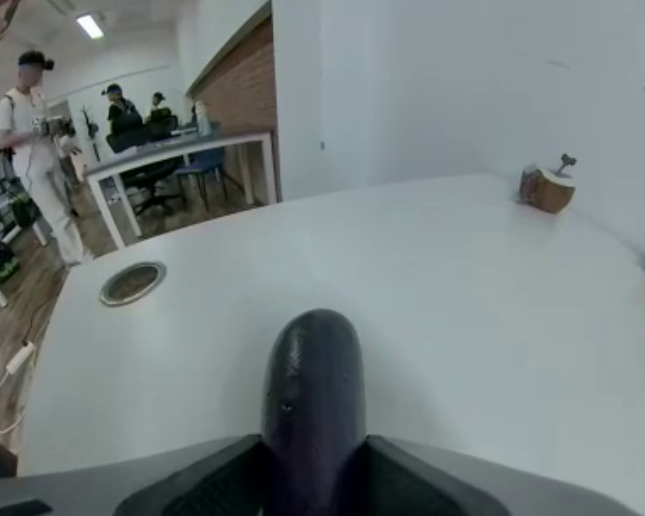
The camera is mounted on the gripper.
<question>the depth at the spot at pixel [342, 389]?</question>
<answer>9.3 cm</answer>
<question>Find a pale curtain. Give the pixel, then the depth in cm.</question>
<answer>I can't see the pale curtain here.</answer>
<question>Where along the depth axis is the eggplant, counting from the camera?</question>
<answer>9.4 cm</answer>
